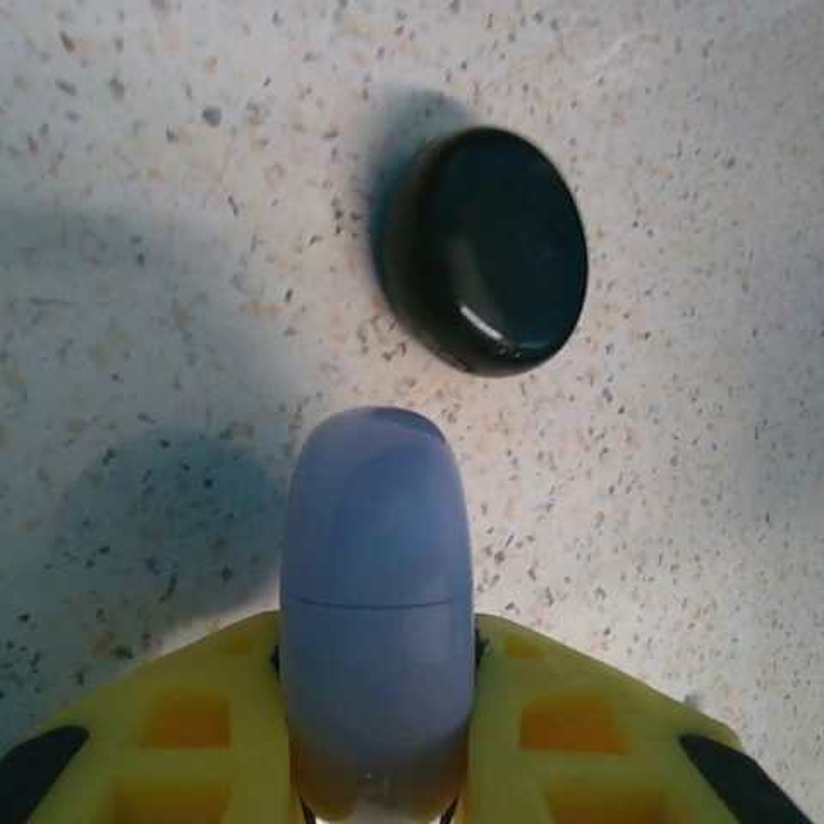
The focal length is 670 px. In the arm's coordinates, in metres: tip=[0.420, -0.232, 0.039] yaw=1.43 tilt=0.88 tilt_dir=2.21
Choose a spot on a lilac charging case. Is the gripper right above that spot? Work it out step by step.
Lilac charging case: pixel (376, 584)
Going straight down, the gripper lands at: (279, 624)
Error right in the image ≈ -0.018 m, ignoring height (the point only appears right of the landing spot because of the viewpoint)
Error up in the image ≈ 0.014 m
Image right, in the arm's axes = (cos(yaw), sin(yaw)) = (cos(1.43), sin(1.43)) = (0.140, 0.990)
Image up, in the arm's axes = (-sin(yaw), cos(yaw)) = (-0.990, 0.140)
Move = error right × image right + error up × image up = -0.018 × (0.140, 0.990) + 0.014 × (-0.990, 0.140) = (-0.016, -0.016) m
New position = tip + move = (0.420, -0.232) + (-0.016, -0.016) = (0.404, -0.248) m
Length of the move = √((-0.016)² + (-0.016)²) = 0.023 m
Lined up (within 0.02 m)? 0.023 ≥ 0.02, so no
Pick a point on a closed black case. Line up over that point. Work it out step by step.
Closed black case: pixel (483, 249)
Going straight down, the gripper lands at: (279, 624)
Error right in the image ≈ 0.028 m
Error up in the image ≈ 0.066 m
Image right, in the arm's axes = (cos(yaw), sin(yaw)) = (cos(1.43), sin(1.43)) = (0.140, 0.990)
Image up, in the arm's axes = (-sin(yaw), cos(yaw)) = (-0.990, 0.140)
Move = error right × image right + error up × image up = 0.028 × (0.140, 0.990) + 0.066 × (-0.990, 0.140) = (-0.061, 0.037) m
New position = tip + move = (0.420, -0.232) + (-0.061, 0.037) = (0.359, -0.195) m
Length of the move = √((-0.061)² + 0.037²) = 0.071 m
Lined up already (within 0.02 m)? 0.071 ≥ 0.02, so no
